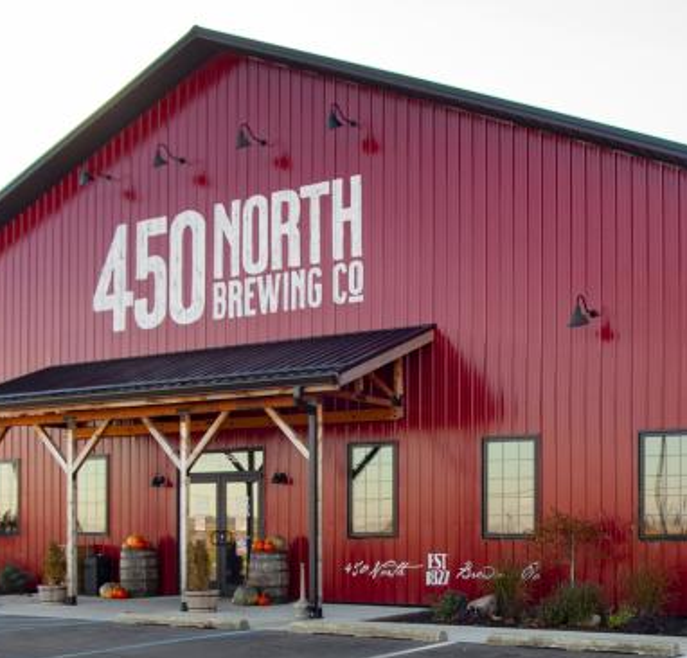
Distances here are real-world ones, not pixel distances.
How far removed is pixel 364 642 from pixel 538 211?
6500 mm

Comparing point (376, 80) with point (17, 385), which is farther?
point (17, 385)

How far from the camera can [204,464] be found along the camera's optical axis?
74.9ft

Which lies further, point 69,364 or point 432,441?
point 69,364

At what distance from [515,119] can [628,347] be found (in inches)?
150

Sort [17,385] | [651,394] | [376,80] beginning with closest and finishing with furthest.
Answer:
1. [651,394]
2. [376,80]
3. [17,385]

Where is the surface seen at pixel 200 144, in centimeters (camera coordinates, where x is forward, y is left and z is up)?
(2352, 251, 327)

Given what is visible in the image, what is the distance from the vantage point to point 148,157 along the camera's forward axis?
2450cm

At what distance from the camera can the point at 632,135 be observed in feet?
56.4

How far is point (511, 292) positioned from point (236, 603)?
6.28 metres

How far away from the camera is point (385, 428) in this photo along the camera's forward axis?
66.1ft

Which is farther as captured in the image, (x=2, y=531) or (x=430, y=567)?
(x=2, y=531)

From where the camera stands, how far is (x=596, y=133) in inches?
694

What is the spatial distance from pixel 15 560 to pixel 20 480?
4.87 feet

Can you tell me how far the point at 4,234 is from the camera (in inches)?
1071

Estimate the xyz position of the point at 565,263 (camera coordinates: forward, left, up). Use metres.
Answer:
(18.18, -3.10, 0.91)

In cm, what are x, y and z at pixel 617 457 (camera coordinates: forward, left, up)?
(1749, -367, -172)

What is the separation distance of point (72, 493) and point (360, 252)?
6082mm

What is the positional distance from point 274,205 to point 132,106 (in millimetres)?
4142

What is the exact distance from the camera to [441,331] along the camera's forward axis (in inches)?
772

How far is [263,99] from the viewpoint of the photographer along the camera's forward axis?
73.8 feet

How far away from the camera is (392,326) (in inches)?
797

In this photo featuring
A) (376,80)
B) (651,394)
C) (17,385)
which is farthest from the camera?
(17,385)
